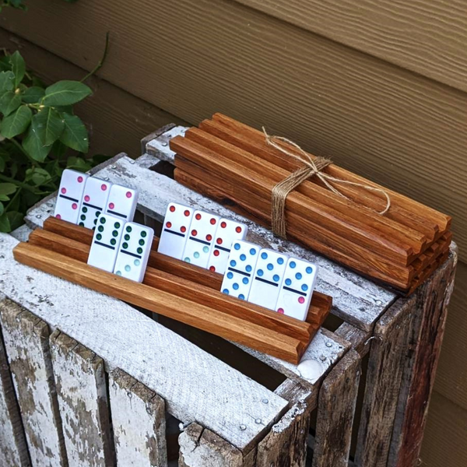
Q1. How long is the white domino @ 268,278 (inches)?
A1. Around 1.9 in long.

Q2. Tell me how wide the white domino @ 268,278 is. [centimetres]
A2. 2.5 cm or so.

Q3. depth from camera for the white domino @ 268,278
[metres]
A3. Estimated at 0.914 m.

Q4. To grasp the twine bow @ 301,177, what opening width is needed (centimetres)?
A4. Just about 10.0 cm.

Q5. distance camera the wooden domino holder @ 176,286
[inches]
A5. I'd estimate 36.9 in.

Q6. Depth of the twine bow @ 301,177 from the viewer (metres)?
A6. Roughly 0.990 m.

